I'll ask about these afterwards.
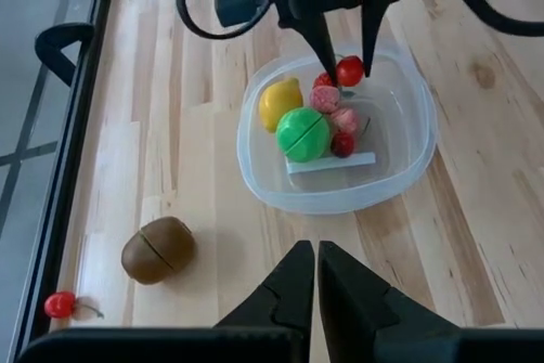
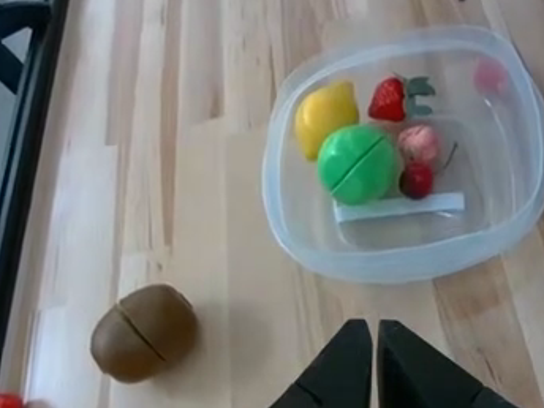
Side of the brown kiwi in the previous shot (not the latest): left.
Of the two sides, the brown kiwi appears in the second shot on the left.
